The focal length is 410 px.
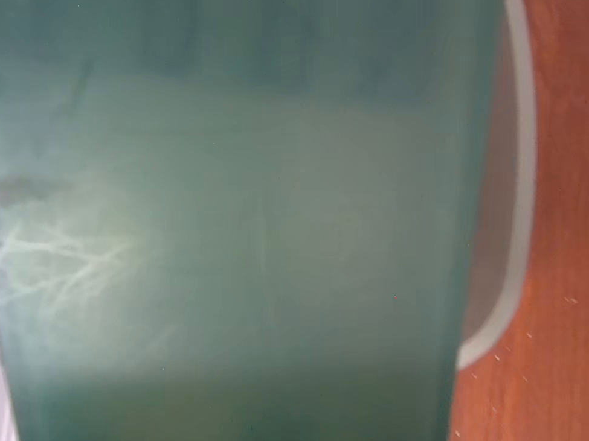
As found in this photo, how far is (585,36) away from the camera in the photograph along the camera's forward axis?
312 millimetres

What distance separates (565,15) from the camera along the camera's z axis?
315 millimetres

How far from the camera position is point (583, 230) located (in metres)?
0.29

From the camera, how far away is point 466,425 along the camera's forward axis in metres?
0.27

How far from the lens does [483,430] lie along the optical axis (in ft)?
0.89
